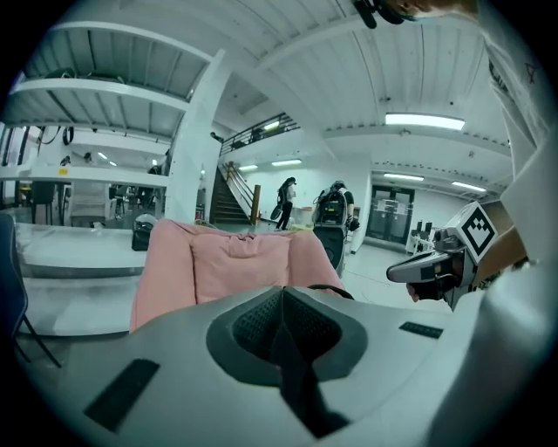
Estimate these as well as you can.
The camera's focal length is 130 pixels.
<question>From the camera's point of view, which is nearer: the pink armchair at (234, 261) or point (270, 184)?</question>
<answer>The pink armchair at (234, 261)</answer>
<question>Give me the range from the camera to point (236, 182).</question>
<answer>Approximately 4.63 m</answer>
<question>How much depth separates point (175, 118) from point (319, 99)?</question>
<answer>Approximately 1.15 m</answer>
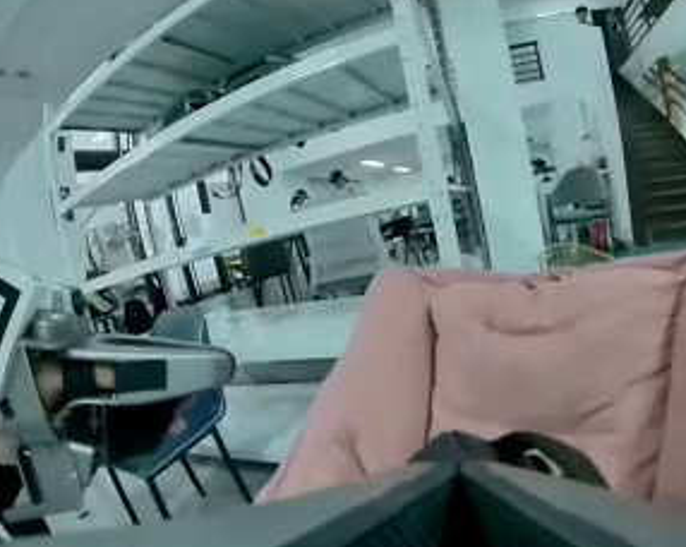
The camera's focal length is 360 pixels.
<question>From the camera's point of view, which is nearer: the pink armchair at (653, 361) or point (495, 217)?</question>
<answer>The pink armchair at (653, 361)</answer>
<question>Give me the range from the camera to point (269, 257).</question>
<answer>Approximately 3.54 m</answer>
